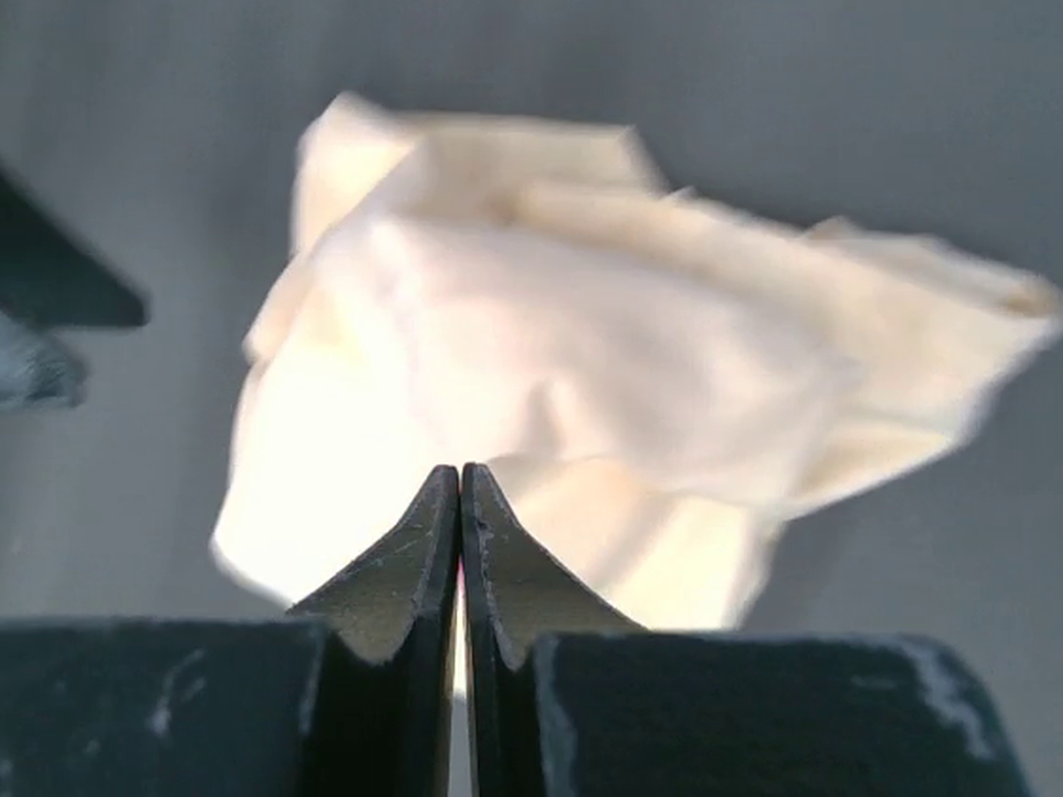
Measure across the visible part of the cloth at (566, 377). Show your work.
Real size: about 29.8 cm
Edge pixels: (246, 341), (976, 425)
Apparent size = sqrt((976 - 246)^2 + (425 - 341)^2) = 735 px
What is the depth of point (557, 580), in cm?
8.9
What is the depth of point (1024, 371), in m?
0.263
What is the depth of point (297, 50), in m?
0.353
